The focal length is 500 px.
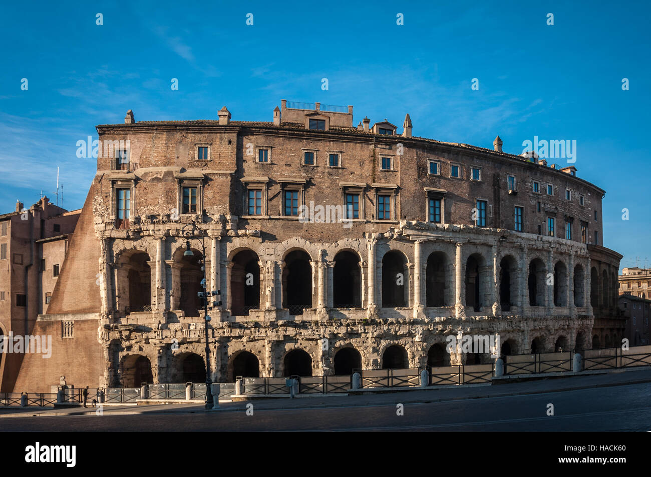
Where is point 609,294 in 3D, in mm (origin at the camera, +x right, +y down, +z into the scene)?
(28778, 5639, 50500)

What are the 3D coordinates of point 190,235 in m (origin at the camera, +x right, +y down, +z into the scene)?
(-8.46, -0.16, 31.22)

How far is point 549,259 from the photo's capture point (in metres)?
40.8

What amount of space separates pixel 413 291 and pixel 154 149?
63.6ft

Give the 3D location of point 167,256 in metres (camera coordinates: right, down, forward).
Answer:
(-9.94, 1.13, 31.33)

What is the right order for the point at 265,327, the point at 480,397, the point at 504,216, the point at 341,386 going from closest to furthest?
1. the point at 480,397
2. the point at 341,386
3. the point at 265,327
4. the point at 504,216

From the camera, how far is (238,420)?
59.8 feet

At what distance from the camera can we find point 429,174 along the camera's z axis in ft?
115

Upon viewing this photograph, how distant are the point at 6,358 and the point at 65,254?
1060 cm

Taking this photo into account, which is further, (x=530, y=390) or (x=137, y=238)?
(x=137, y=238)

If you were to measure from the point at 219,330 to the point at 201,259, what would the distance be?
5.04 m

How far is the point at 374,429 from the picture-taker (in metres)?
14.8

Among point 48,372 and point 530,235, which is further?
point 530,235

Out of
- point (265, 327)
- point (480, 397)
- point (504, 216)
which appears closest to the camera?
point (480, 397)

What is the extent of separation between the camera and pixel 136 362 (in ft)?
106

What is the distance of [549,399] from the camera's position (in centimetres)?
1927

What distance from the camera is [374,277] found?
32594 mm

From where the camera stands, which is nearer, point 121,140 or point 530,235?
point 121,140

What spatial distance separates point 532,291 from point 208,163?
2897 centimetres

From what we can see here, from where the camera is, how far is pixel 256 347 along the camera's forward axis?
30.8 metres

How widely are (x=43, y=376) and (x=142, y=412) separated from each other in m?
14.6

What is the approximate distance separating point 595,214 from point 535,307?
49.4 ft

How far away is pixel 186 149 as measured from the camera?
32.1 m
